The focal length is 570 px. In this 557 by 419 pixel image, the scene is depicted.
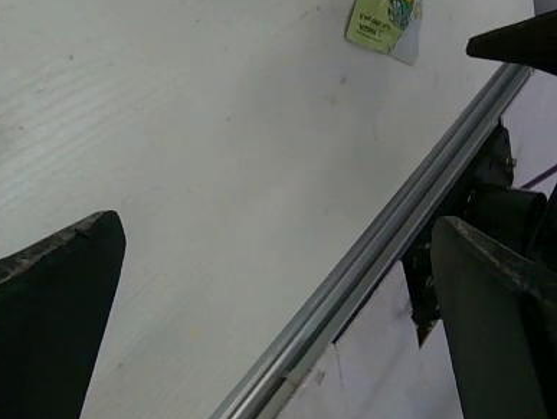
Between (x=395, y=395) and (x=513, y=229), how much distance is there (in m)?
0.165

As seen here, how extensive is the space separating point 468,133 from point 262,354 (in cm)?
28.2

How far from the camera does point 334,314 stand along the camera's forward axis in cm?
38.2

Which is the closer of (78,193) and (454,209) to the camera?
(78,193)

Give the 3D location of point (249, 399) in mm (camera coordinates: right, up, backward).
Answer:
(-16, -109, -334)

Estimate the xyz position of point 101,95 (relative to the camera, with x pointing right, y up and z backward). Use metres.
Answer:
(-0.071, 0.046, -0.226)

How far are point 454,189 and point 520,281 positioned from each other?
0.396 metres

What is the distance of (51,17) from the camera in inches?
8.07

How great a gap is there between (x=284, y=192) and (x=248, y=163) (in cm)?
3.5

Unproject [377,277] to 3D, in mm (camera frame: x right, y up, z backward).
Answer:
(72, -49, -413)

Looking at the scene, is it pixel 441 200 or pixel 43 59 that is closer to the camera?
pixel 43 59

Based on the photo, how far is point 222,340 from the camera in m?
0.305

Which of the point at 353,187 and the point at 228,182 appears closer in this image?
the point at 228,182

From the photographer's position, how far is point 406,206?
43.0 cm

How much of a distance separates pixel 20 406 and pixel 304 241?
249 millimetres

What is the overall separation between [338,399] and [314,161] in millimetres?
173

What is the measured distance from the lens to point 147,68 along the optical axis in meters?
0.239

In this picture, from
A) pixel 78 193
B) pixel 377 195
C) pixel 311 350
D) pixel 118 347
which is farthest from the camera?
pixel 377 195

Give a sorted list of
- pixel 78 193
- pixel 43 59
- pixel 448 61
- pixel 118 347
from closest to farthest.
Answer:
pixel 43 59
pixel 78 193
pixel 118 347
pixel 448 61

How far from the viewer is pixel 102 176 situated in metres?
0.234

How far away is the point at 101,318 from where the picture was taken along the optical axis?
140 mm

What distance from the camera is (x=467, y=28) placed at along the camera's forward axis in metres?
0.456

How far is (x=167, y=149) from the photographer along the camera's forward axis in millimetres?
256
